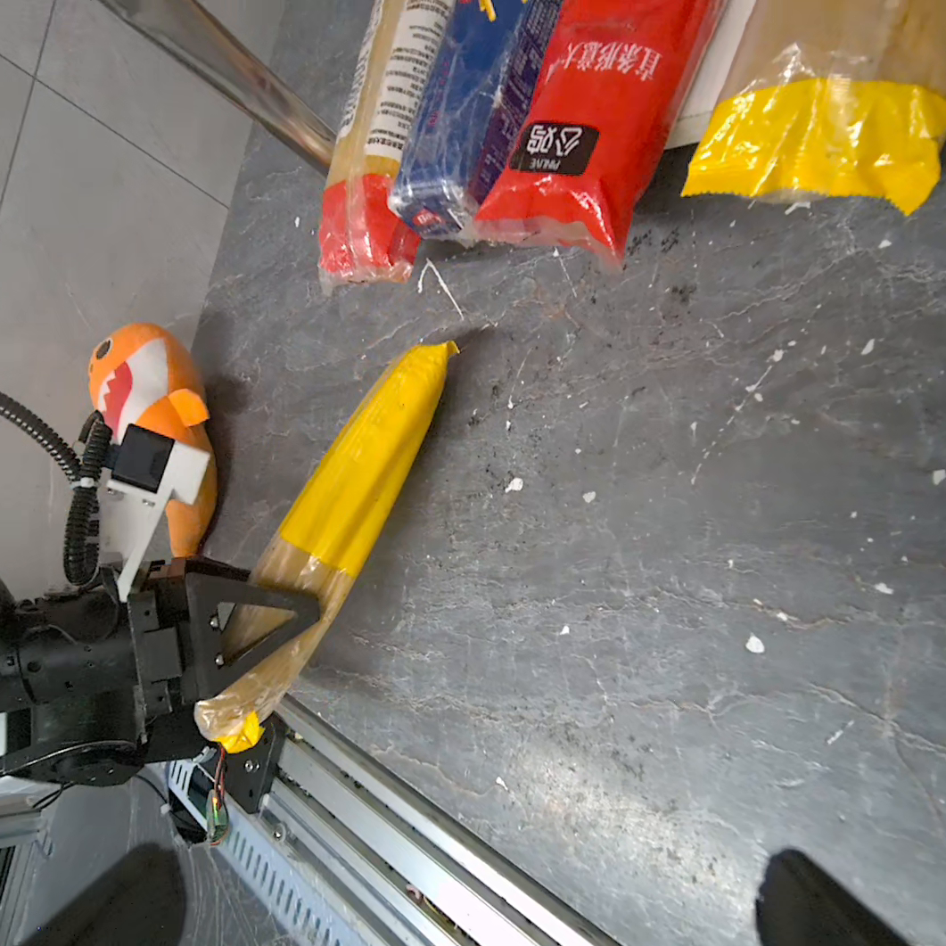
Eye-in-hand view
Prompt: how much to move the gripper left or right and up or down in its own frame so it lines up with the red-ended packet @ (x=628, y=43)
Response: 0.069 m to the right / 0.145 m up

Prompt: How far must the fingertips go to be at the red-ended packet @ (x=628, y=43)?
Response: 0.293 m

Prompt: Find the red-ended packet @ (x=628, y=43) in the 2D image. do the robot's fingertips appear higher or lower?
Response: lower

